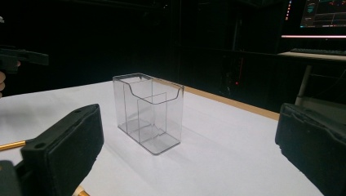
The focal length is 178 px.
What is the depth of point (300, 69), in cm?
145.5
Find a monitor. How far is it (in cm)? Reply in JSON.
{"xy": [324, 12], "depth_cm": 112.7}
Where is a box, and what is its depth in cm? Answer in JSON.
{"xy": [148, 112], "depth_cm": 25.4}
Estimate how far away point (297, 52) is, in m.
1.301
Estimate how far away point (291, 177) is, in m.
0.242
